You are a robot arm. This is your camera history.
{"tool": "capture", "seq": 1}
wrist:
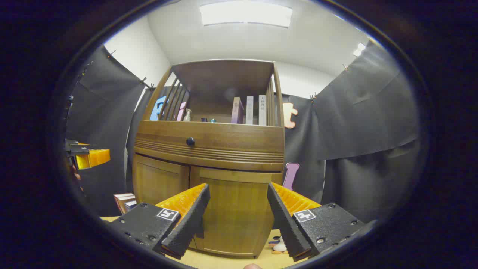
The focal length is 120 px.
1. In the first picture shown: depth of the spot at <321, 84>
Depth: 64.6 inches.
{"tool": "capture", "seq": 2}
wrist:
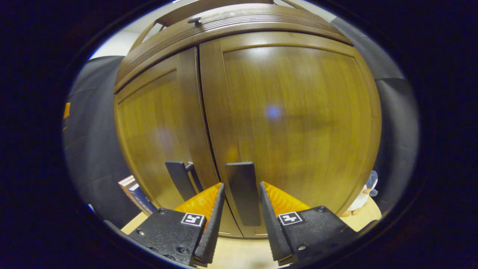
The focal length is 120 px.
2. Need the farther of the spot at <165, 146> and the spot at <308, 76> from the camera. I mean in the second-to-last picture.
The farther one is the spot at <308, 76>.
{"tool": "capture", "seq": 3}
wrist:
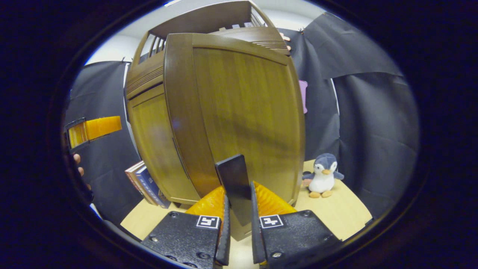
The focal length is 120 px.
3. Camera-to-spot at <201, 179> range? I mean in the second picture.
About 6.5 inches.
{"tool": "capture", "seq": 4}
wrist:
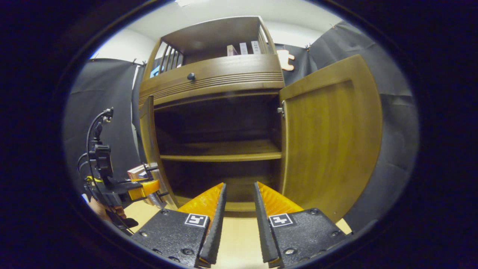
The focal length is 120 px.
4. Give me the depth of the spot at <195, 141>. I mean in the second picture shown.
That's 5.9 inches.
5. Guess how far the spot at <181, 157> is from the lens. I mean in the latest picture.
I'd say 16.3 inches.
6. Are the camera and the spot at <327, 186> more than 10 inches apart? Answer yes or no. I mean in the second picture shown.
no
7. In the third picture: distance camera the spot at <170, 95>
The depth is 4.4 inches.
